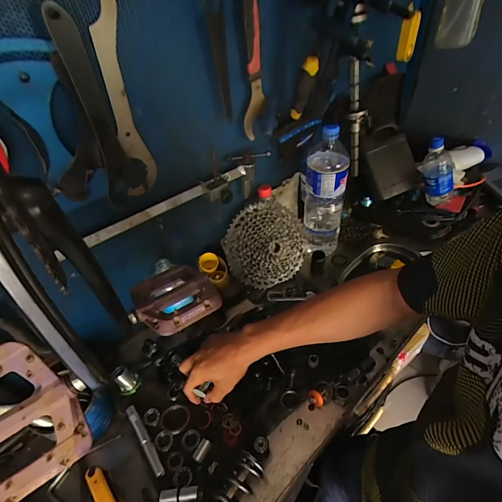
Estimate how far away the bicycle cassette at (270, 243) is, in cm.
71.5
